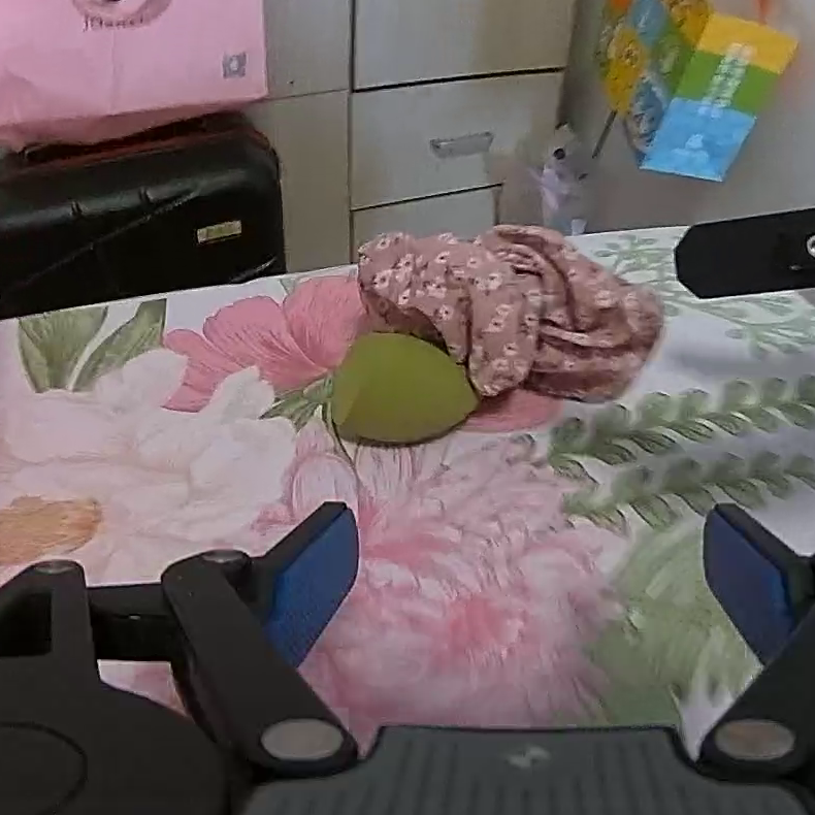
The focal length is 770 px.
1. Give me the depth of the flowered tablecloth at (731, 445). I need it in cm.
30.2 cm
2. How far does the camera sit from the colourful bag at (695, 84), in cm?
71.1 cm
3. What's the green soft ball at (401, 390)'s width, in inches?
2.1 in
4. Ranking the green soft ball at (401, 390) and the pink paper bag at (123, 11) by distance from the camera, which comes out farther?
The pink paper bag
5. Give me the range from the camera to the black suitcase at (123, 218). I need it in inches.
26.4 in
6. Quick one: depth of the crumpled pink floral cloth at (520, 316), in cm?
26.7 cm
